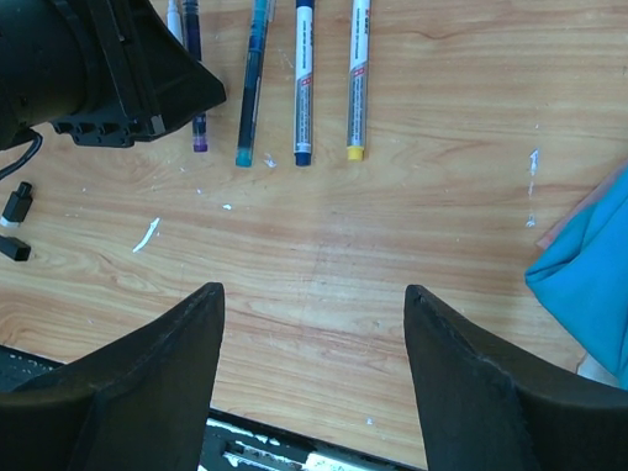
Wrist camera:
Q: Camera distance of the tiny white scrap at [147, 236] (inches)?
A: About 13.8 in
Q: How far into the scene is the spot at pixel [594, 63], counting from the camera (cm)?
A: About 24.4 cm
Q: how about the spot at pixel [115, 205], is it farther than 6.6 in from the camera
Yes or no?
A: Yes
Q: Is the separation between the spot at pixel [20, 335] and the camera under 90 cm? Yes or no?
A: Yes
